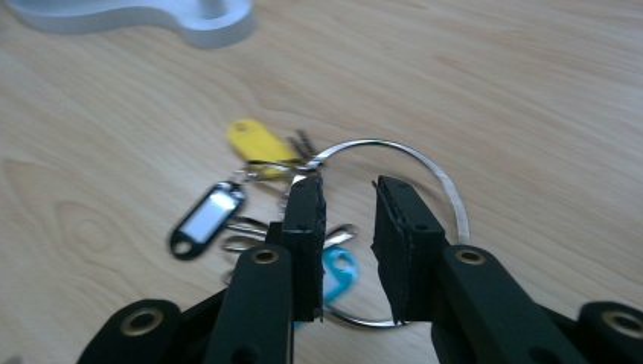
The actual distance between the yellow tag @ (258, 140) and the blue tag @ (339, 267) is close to 87 millimetres.
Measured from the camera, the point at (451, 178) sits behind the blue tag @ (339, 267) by 26 millimetres.
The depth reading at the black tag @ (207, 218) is 171 millimetres.
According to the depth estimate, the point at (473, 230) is 163 millimetres from the camera.
